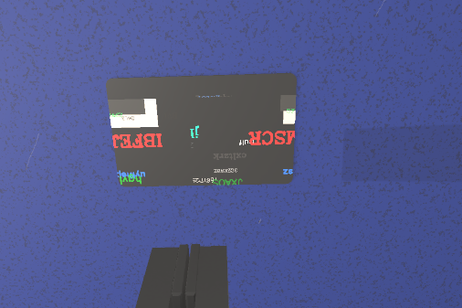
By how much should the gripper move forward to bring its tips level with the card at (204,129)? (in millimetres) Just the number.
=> 96
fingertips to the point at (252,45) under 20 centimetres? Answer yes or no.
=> yes
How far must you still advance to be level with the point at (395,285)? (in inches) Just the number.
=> 3.9
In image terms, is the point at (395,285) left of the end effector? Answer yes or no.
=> no
